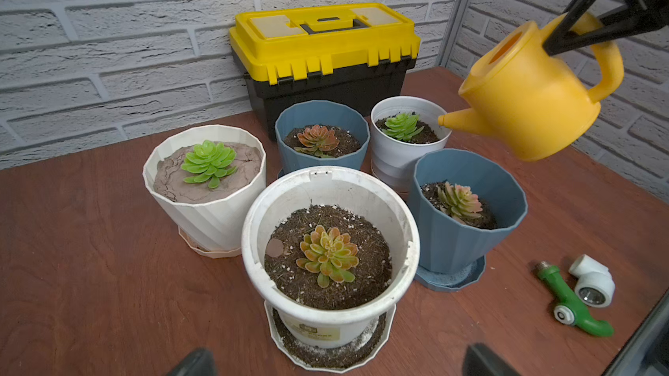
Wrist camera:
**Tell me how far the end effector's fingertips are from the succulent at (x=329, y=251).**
Measured from the fingertips, the succulent at (x=329, y=251) is 0.173 metres away.

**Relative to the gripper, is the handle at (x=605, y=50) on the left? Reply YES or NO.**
NO

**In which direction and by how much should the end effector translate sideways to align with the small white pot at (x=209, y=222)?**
The arm's lateral step to align the jaws with the small white pot at (x=209, y=222) is 0.151 metres left.

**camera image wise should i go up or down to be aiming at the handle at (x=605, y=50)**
To line up on the handle at (x=605, y=50), the camera view shows the gripper should go up.

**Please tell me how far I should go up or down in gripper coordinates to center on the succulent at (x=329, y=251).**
The up/down move of the end effector in its own frame that lines it up with the succulent at (x=329, y=251) is 0.073 metres down.

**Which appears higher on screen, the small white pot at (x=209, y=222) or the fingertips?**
The small white pot at (x=209, y=222) is higher in the image.

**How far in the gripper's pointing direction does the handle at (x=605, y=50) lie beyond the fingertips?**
Ignoring sideways offset, the handle at (x=605, y=50) is ahead of the fingertips along the gripper's pointing direction by 0.226 metres.

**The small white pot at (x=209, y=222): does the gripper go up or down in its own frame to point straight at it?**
In the gripper's frame, the vertical direction toward the small white pot at (x=209, y=222) is down.

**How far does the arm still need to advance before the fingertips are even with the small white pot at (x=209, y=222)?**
The forward offset of the small white pot at (x=209, y=222) from the gripper's fingertips along the gripper's axis is 0.202 metres.

